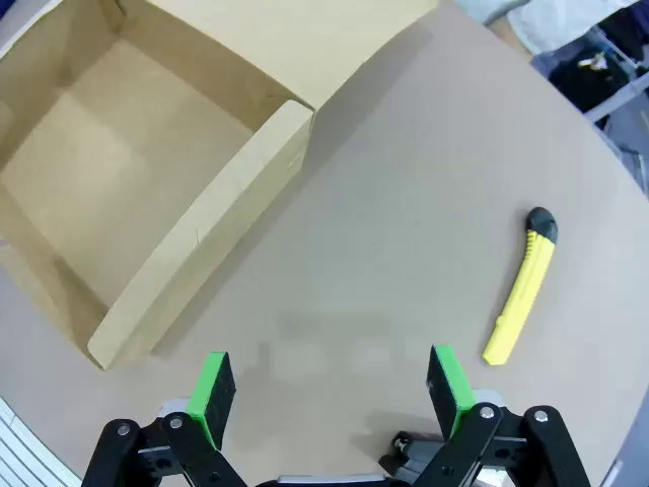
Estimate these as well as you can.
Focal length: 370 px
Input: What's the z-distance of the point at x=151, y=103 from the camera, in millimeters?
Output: 266
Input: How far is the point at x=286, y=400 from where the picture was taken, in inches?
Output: 9.8
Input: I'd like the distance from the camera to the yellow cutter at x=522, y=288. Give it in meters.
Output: 0.280
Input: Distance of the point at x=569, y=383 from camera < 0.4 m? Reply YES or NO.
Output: YES.
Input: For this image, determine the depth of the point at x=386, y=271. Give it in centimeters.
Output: 27.4
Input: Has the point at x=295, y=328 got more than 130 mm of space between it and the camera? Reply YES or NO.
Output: YES.
